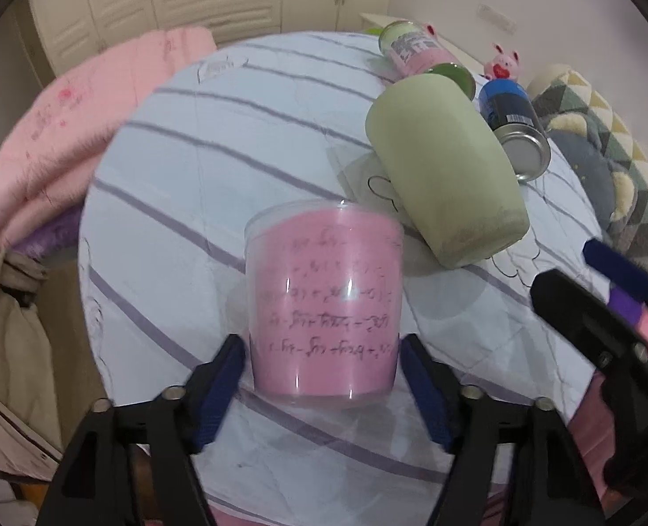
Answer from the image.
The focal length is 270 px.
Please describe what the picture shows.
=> A gripper with dark blue fingertips is positioned around a pink container with handwriting on it, above a round table with a striped white cover that also holds a pale green cylindrical object and two cans, with soft fabrics in the surroundings.
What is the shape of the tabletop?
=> Round
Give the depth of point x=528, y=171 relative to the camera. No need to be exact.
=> Around 18 cm.
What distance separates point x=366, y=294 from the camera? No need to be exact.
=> Around 9 cm.
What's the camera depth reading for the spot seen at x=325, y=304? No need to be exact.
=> Around 8 cm.
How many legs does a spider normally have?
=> Eight legs
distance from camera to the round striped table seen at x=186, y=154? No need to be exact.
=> Around 18 cm.
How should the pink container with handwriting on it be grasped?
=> Gently, by its sides
